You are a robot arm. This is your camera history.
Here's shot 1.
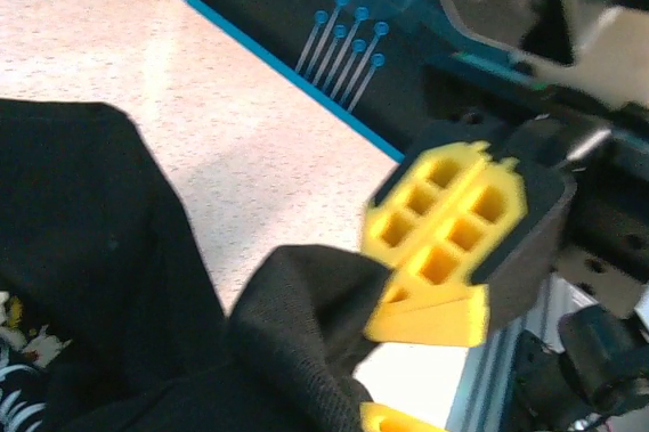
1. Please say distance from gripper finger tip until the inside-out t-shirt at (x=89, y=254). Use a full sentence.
The gap between the jaw tips and the inside-out t-shirt at (x=89, y=254) is about 27.1 centimetres.
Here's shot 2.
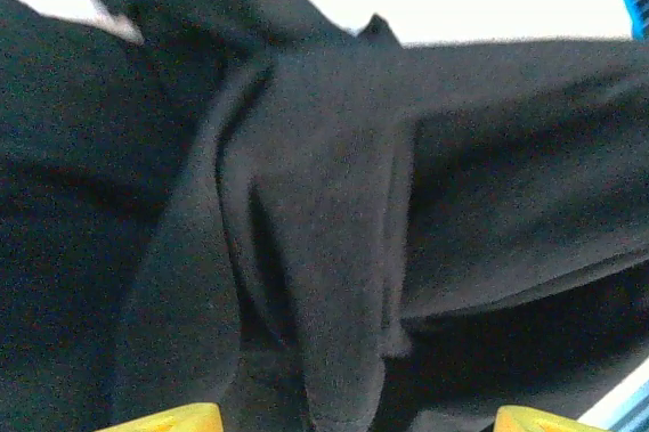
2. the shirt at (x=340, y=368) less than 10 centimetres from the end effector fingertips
yes
